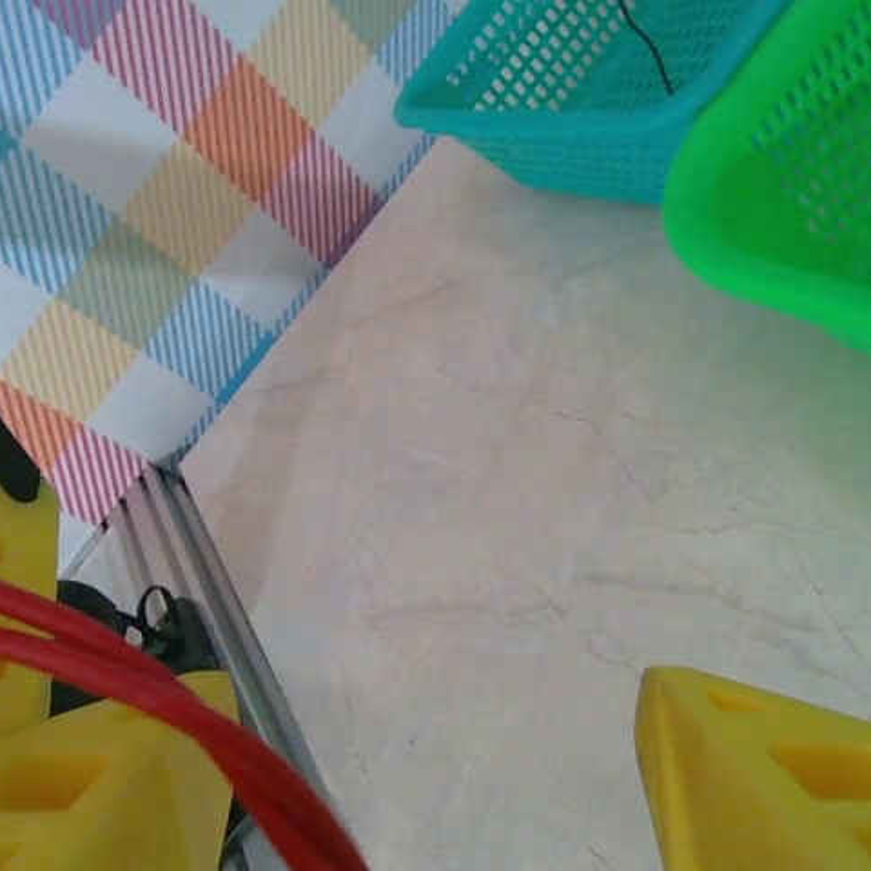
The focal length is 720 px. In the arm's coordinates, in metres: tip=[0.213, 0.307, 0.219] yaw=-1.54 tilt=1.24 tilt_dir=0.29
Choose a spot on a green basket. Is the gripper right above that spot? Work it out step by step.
Green basket: pixel (841, 189)
Spot straight below the gripper: below the image
Gap right in the image: about 0.099 m
Gap up in the image: about 0.244 m
Image right, in the arm's axes = (cos(yaw), sin(yaw)) = (cos(-1.54), sin(-1.54)) = (0.031, -1.000)
Image up, in the arm's axes = (-sin(yaw), cos(yaw)) = (1.000, 0.031)
Move = gap right * image right + gap up * image up = 0.099 * (0.031, -1.000) + 0.244 * (1.000, 0.031) = (0.247, -0.091) m
New position = tip + move = (0.213, 0.307) + (0.247, -0.091) = (0.460, 0.216) m
Distance to move = sqrt(0.247^2 + (-0.091)^2) = 0.263 m
Lined up (within 0.02 m)? 0.263 >= 0.02, so no
